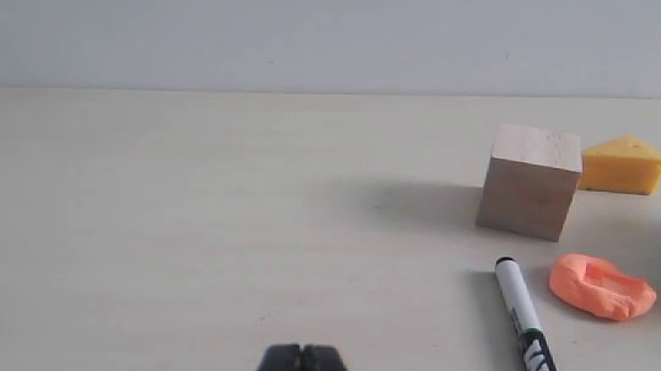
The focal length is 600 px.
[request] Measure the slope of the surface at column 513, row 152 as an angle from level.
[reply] 2°
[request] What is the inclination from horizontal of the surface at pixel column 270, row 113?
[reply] 0°
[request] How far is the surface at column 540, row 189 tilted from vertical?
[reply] 0°
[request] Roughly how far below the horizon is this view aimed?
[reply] 31°
